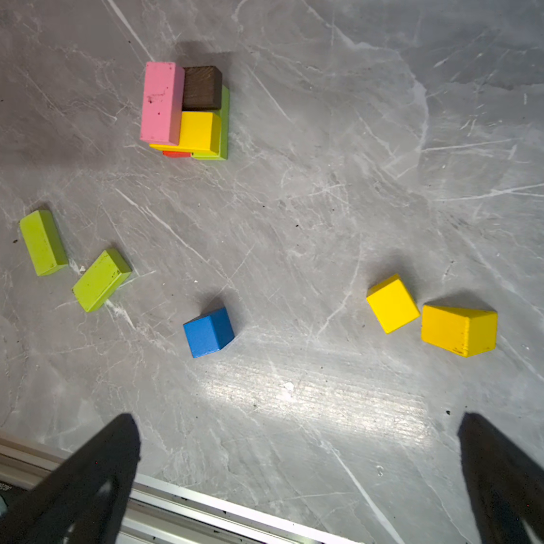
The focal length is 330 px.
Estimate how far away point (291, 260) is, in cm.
29.5
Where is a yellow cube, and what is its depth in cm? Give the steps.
Position in the image: (393, 303)
Endpoints: (374, 314), (409, 294)
Apparent size = √((409 − 374)² + (314 − 294)²) = 40 px
True size ≈ 2.9 cm
Distance from the camera = focal length × true size ÷ apparent size = 330 × 2.9 ÷ 40 = 23.9 cm
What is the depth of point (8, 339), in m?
0.383
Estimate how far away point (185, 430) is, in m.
0.329
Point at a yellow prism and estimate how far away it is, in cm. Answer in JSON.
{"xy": [458, 329], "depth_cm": 24.0}
